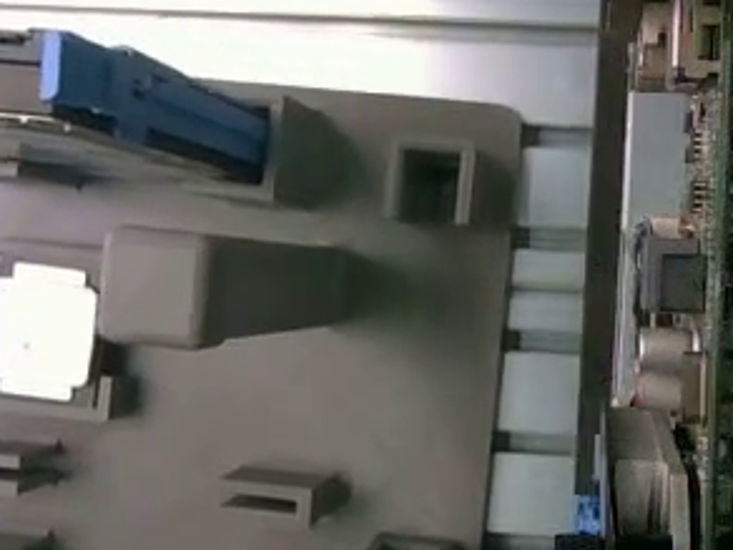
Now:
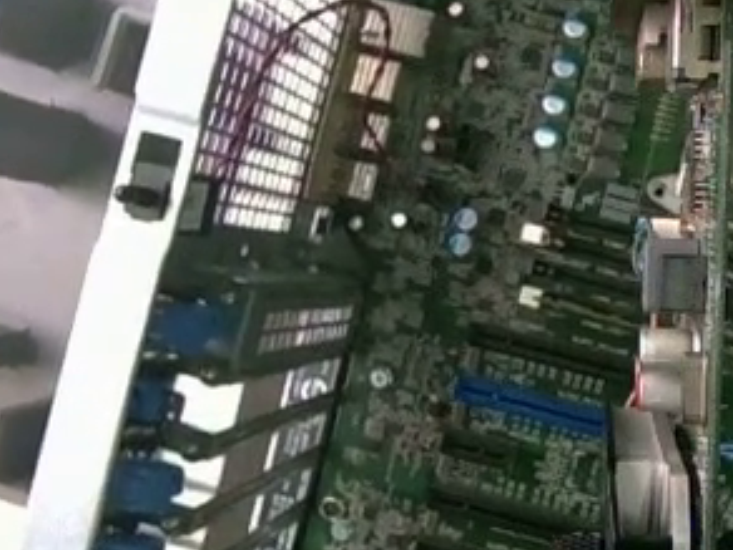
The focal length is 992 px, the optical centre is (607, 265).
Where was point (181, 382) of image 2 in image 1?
hidden
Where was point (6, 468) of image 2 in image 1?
out of view
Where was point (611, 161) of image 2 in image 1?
out of view
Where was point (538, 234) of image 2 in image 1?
out of view
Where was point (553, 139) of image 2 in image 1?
out of view
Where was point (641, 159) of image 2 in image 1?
out of view
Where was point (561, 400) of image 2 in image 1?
out of view
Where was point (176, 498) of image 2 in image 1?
out of view
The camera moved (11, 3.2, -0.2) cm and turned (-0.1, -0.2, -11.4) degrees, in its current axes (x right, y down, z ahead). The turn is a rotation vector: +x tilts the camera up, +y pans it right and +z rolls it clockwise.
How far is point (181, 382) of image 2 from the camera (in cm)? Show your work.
Match in image 1: hidden, so can't triangulate
Depth by eye ≈ 25.9 cm
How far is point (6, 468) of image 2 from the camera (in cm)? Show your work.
Match in image 1: out of view, so can't triangulate
Depth by eye ≈ 35.1 cm
